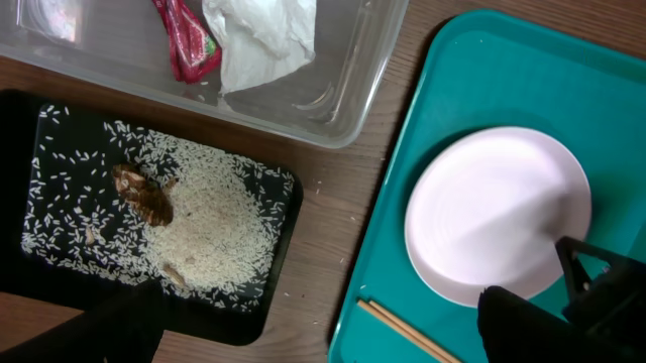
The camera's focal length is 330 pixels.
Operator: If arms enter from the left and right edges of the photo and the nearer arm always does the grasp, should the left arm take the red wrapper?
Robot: yes
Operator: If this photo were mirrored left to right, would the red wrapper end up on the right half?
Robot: yes
